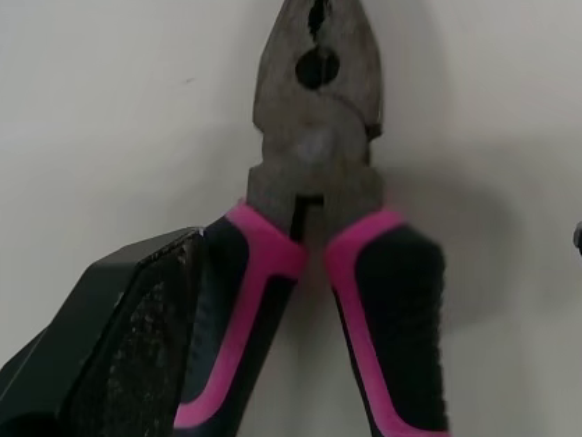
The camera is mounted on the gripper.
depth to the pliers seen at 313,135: 106 mm
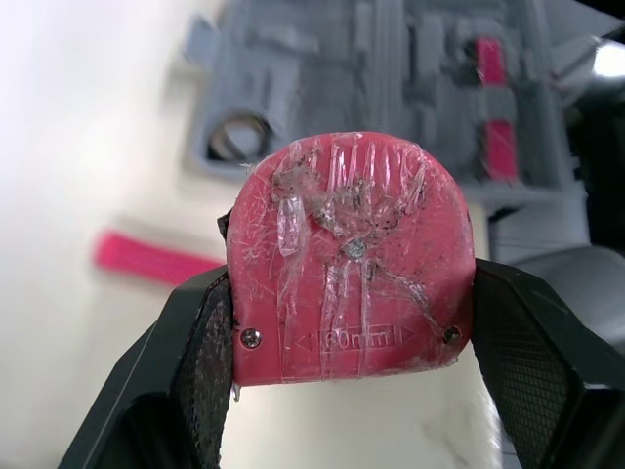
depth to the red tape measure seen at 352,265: 90 mm
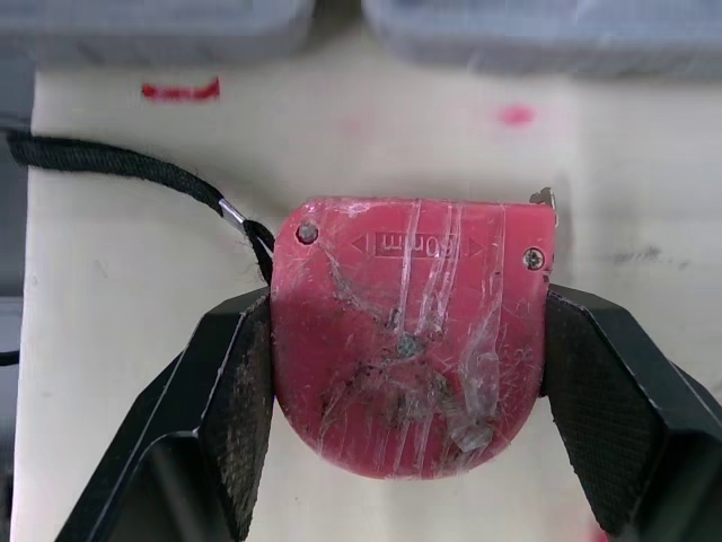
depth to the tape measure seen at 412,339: 87 mm
